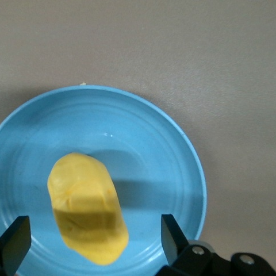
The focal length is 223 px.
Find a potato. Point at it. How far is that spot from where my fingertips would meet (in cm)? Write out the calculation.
Where the fingertips would meet: at (96, 219), depth ≈ 16.4 cm
Potato: at (88, 208), depth ≈ 15.7 cm
Forward = object depth - fingertip depth = 15.7 - 16.4 = -0.7 cm
Right of the fingertips ≈ -0.5 cm
Down from the fingertips ≈ -1.1 cm
Straight-line distance = sqrt(forward^2 + right^2 + down^2) = sqrt((-0.7)^2 + (-0.5)^2 + (-1.1)^2) = 1.4 cm
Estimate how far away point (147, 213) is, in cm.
20.7
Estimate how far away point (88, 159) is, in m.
0.169
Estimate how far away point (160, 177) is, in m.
0.201
